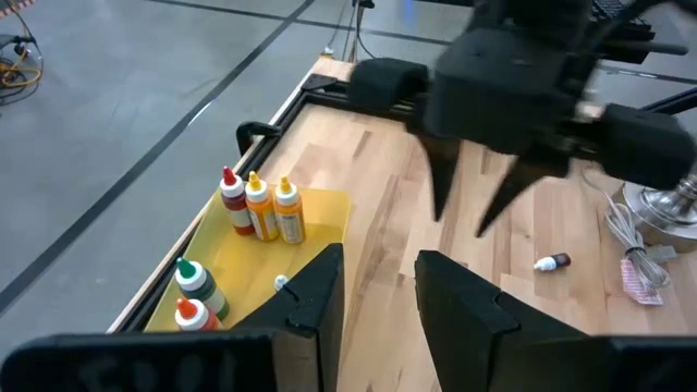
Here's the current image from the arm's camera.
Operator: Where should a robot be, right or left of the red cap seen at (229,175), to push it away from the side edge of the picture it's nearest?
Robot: left
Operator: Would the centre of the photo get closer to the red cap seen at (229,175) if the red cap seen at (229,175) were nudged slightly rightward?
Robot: yes
